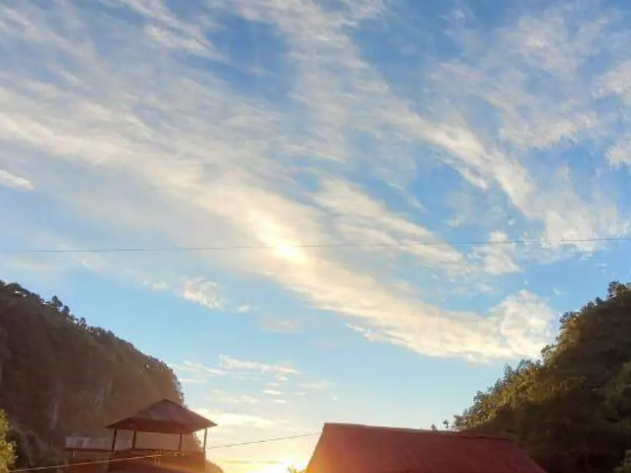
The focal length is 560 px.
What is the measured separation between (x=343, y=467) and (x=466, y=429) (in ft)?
97.6

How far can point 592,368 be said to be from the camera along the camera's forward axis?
41.9 meters

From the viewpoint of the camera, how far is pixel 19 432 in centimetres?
6825

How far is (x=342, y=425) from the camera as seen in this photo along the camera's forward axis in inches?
814

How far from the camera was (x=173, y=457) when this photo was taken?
105 ft

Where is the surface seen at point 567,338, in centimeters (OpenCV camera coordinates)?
(2245, 912, 4794)

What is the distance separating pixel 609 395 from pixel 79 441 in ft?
130

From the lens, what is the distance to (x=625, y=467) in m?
25.2

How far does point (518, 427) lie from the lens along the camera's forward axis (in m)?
30.4

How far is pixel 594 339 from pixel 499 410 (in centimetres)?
1415

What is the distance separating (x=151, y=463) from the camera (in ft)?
93.9

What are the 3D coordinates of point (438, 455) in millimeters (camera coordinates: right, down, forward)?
(4666, 8229, 20230)

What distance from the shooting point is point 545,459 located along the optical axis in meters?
28.4

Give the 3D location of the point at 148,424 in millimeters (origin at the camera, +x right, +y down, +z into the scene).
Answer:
(-9198, 10537, 31164)

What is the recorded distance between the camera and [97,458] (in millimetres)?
43244

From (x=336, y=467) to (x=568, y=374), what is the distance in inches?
999
